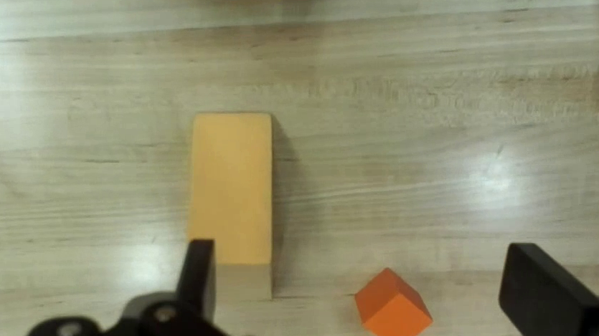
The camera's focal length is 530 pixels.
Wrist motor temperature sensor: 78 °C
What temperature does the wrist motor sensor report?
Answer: 78 °C
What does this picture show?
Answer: A robot gripper is above a wooden surface with a long tan-orange block and a smaller bright orange block on it.
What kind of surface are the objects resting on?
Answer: A light wooden surface
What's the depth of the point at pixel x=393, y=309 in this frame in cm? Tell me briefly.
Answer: Depth: 26.9 centimeters.
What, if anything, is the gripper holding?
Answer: The gripper isn't holding anything.
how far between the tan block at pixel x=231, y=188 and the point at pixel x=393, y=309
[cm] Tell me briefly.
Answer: Around 10.5 centimeters.
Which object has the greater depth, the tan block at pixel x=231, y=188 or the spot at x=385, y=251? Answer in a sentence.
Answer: The spot at x=385, y=251 is more distant.
